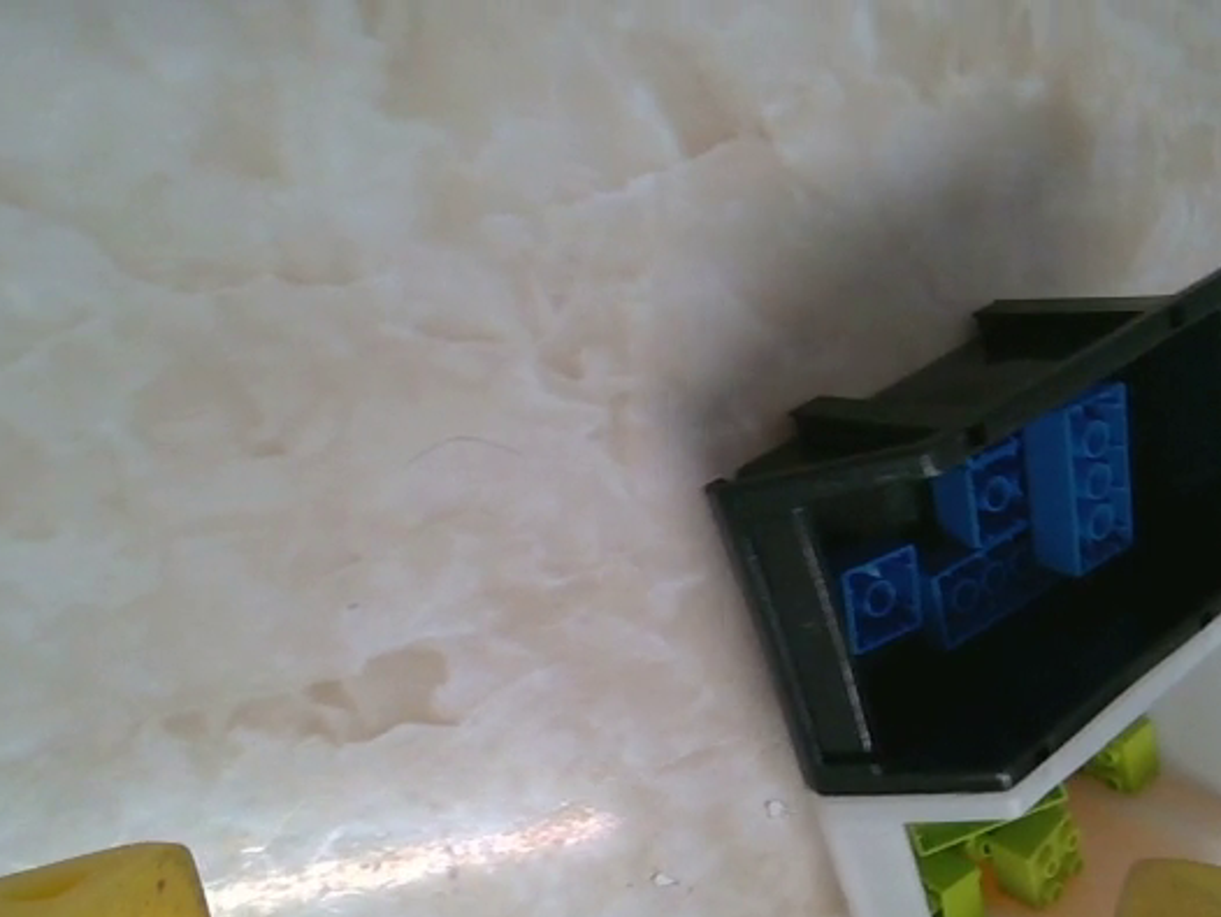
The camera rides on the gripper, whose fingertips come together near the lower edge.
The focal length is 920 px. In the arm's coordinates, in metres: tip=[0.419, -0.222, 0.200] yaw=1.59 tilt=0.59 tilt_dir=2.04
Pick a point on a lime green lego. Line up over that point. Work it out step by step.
Lime green lego: at (1124, 764)
Spot straight below the gripper: (310, 569)
Error right in the image ≈ 0.327 m
Error up in the image ≈ -0.115 m
Image right, in the arm's axes = (cos(yaw), sin(yaw)) = (cos(1.59), sin(1.59)) = (-0.019, 1.000)
Image up, in the arm's axes = (-sin(yaw), cos(yaw)) = (-1.000, -0.019)
Move = error right * image right + error up * image up = 0.327 * (-0.019, 1.000) + (-0.115) * (-1.000, -0.019) = (0.109, 0.329) m
Target = tip + move = (0.419, -0.222) + (0.109, 0.329) = (0.528, 0.107) m
Length of the move = sqrt(0.109^2 + 0.329^2) = 0.347 m
Lined up before moving (within 0.02 m)? 0.347 >= 0.02, so no
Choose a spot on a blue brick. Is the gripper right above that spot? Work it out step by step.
Blue brick: at (980, 497)
Spot straight below the gripper: (310, 569)
Error right in the image ≈ 0.225 m
Error up in the image ≈ 0.009 m
Image right, in the arm's axes = (cos(yaw), sin(yaw)) = (cos(1.59), sin(1.59)) = (-0.019, 1.000)
Image up, in the arm's axes = (-sin(yaw), cos(yaw)) = (-1.000, -0.019)
Move = error right * image right + error up * image up = 0.225 * (-0.019, 1.000) + 0.009 * (-1.000, -0.019) = (-0.013, 0.225) m
Target = tip + move = (0.419, -0.222) + (-0.013, 0.225) = (0.406, 0.003) m
Length of the move = sqrt((-0.013)^2 + 0.225^2) = 0.225 m
Lined up (within 0.02 m)? 0.225 >= 0.02, so no
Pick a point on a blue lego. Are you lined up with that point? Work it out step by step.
Blue lego: at (1078, 474)
Spot straight below the gripper: (310, 569)
Error right in the image ≈ 0.251 m
Error up in the image ≈ 0.018 m
Image right, in the arm's axes = (cos(yaw), sin(yaw)) = (cos(1.59), sin(1.59)) = (-0.019, 1.000)
Image up, in the arm's axes = (-sin(yaw), cos(yaw)) = (-1.000, -0.019)
Move = error right * image right + error up * image up = 0.251 * (-0.019, 1.000) + 0.018 * (-1.000, -0.019) = (-0.023, 0.251) m
Target = tip + move = (0.419, -0.222) + (-0.023, 0.251) = (0.396, 0.029) m
Length of the move = sqrt((-0.023)^2 + 0.251^2) = 0.252 m
Lined up (within 0.02 m)? 0.252 >= 0.02, so no
